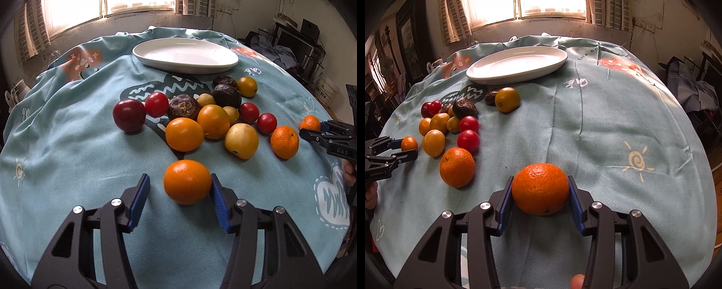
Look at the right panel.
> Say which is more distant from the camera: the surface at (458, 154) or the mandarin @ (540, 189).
Probably the surface at (458, 154).
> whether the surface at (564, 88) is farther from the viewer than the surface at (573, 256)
Yep.
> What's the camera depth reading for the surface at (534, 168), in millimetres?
Roughly 99mm from the viewpoint.
